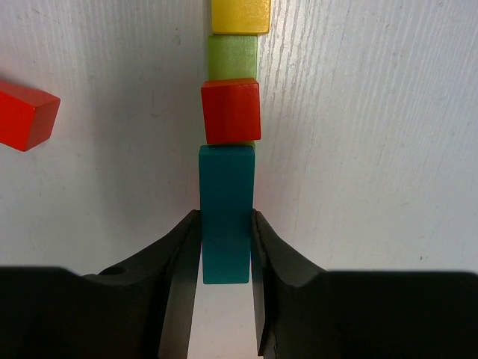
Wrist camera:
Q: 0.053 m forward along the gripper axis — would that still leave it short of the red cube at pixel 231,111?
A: No
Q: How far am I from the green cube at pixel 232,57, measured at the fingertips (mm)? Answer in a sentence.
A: The separation between the fingertips and the green cube at pixel 232,57 measures 78 mm.
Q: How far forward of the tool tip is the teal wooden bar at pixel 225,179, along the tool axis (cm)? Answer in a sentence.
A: In the pointing direction, the distance still to close between the jaws and the teal wooden bar at pixel 225,179 is 0.6 cm.
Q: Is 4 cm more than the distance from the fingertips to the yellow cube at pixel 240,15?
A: No
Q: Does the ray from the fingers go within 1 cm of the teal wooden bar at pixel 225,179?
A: No
